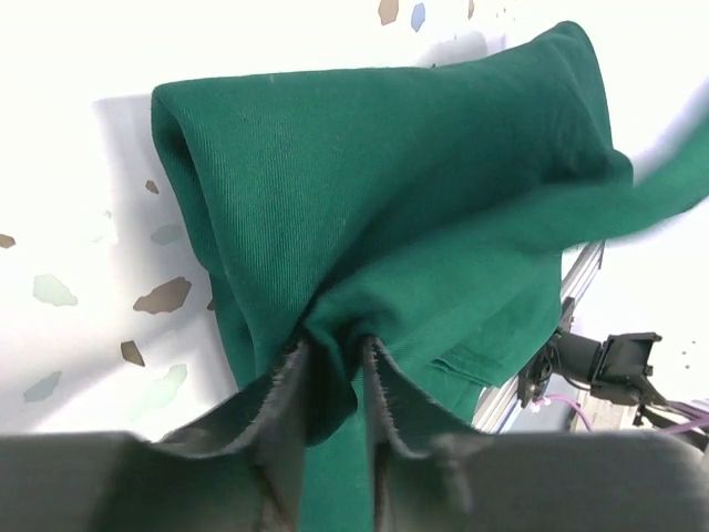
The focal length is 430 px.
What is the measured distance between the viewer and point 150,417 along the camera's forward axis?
15.9cm

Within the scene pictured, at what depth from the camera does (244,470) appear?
6.3 centimetres

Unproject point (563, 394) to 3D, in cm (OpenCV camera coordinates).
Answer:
(36.7, 22.6, 78.1)

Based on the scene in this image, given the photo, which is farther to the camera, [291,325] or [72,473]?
[291,325]

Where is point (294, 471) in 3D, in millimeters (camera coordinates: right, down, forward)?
(-17, 52, 111)

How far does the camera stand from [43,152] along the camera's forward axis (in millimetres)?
114

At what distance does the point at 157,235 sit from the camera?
145 millimetres

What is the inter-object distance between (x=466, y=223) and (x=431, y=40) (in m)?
0.118

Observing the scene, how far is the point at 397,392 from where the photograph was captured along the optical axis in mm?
94

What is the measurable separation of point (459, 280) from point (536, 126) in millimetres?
103

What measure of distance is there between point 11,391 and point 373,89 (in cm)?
14.4

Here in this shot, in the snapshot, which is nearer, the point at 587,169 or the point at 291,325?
the point at 291,325

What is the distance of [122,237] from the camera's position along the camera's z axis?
0.136 m

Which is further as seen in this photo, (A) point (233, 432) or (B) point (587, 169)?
(B) point (587, 169)

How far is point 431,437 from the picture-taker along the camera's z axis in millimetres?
70

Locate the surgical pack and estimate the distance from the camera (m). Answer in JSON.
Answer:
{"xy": [388, 188], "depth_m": 0.156}

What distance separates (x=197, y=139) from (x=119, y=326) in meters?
0.071

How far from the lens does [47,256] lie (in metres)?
0.121
